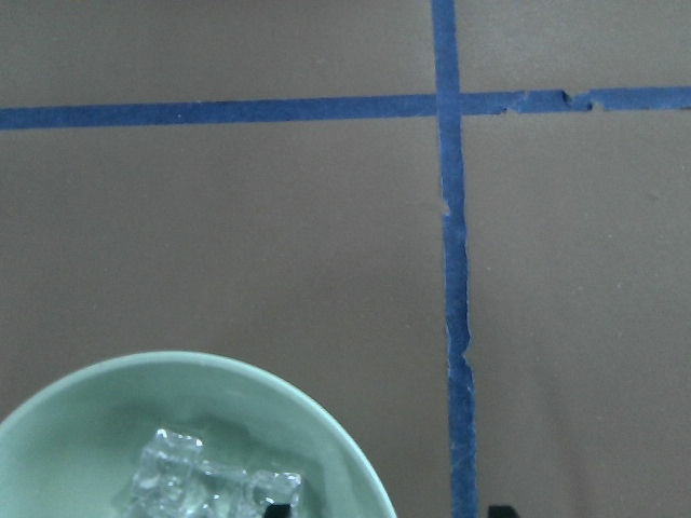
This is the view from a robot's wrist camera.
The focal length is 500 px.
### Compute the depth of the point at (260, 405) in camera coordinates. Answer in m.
Roughly 0.175 metres.

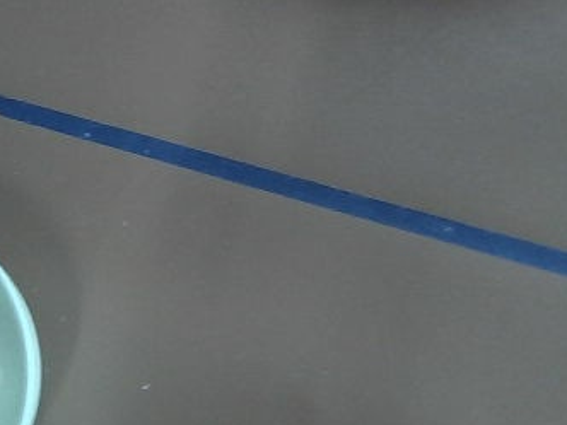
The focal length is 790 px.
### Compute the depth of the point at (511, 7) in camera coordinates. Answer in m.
Roughly 0.367 metres.

